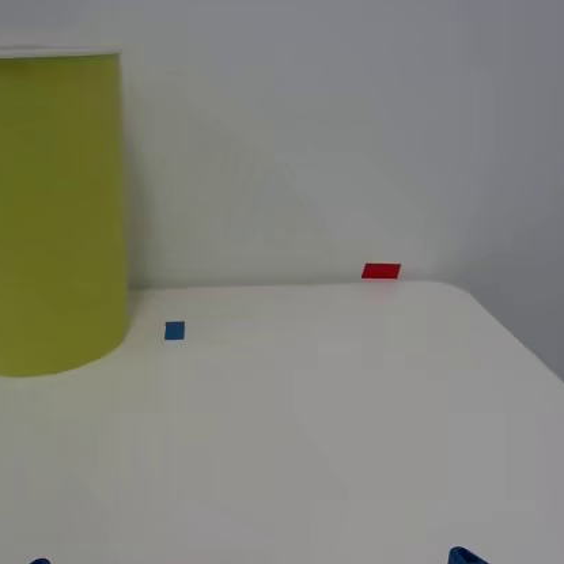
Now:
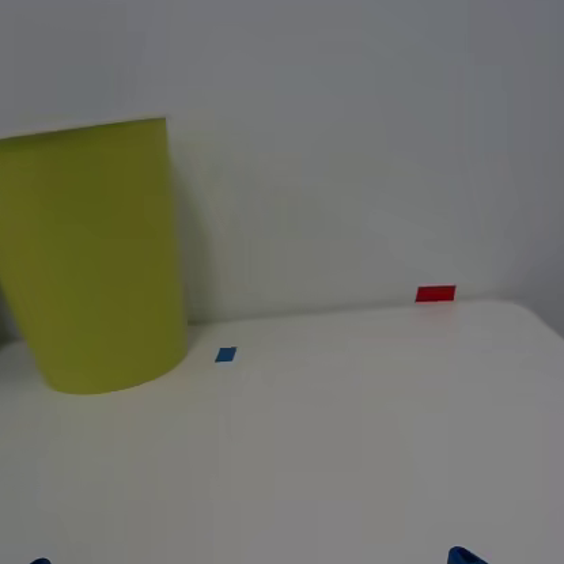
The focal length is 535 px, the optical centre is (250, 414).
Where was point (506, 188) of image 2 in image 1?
[459, 171]
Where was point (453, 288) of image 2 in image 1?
[398, 267]
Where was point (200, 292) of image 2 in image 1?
[137, 255]
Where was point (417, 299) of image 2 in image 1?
[363, 276]
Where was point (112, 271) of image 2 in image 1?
[57, 237]
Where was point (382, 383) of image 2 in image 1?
[348, 374]
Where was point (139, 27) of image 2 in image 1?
out of view
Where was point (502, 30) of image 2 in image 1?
[478, 4]
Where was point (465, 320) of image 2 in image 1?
[412, 302]
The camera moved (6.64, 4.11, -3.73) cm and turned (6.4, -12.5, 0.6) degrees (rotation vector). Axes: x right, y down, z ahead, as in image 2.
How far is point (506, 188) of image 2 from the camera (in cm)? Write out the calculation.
In image 1: (459, 171)
Lens distortion: small
With the camera's turn undone = (459, 171) rotated by (-6.4, 12.5, -0.6) degrees = (592, 214)
Parallax in x = 592 − 506 = 86 px
Pixels from centre = 592 − 250 = 342 px
Depth = (focal length × move right − pixels from centre × move ahead) / parallax = (535 × 6.64 − 342 × (-3.73)) / 86 = (3552.4 − (-1275.66)) / 86 = 4828.06 / 86 = 56.1 cm
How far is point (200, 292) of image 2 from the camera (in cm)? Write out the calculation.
In image 1: (137, 255)
Lens distortion: small
With the camera's turn undone = (137, 255) rotated by (-6.4, 12.5, -0.6) degrees = (256, 322)
Parallax in x = 256 − 200 = 56 px
Pixels from centre = 256 − 250 = 6 px
Depth = (focal length × move right − pixels from centre × move ahead) / parallax = (535 × 6.64 − 6 × (-3.73)) / 56 = (3552.4 − (-22.38)) / 56 = 3574.78 / 56 = 63.8 cm
